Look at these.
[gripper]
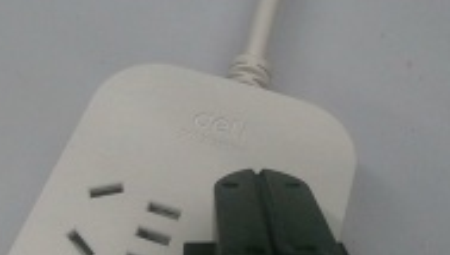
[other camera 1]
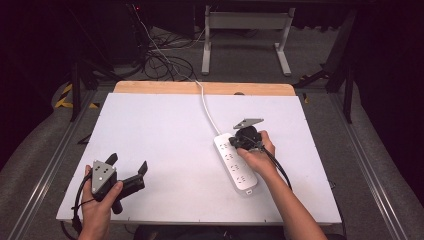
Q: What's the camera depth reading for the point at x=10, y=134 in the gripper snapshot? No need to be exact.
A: 6 inches
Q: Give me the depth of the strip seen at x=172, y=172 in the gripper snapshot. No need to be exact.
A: 5 inches
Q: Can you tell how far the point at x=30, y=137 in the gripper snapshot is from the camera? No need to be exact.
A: 6 inches
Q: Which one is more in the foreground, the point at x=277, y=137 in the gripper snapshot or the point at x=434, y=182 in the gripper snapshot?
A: The point at x=277, y=137 in the gripper snapshot
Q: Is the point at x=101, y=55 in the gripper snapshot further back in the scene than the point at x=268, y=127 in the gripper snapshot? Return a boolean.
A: True
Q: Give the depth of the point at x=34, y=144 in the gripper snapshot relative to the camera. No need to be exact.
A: 6 inches
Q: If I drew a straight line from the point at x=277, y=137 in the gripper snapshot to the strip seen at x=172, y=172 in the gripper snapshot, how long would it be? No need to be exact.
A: 1 inch
